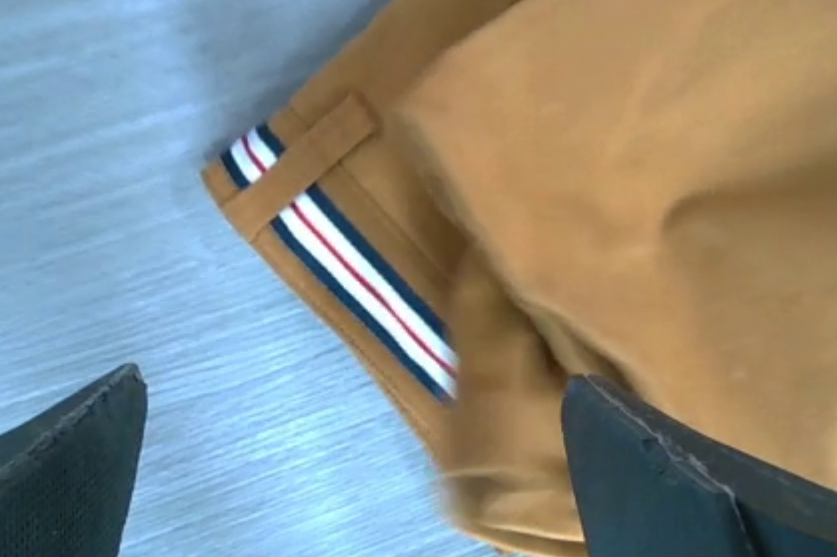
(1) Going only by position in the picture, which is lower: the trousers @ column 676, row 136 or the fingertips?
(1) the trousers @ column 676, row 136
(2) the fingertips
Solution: 2
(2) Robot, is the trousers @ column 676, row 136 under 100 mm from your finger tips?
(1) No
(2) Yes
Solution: 1
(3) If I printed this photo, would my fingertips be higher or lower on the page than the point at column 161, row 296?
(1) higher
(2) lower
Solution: 2
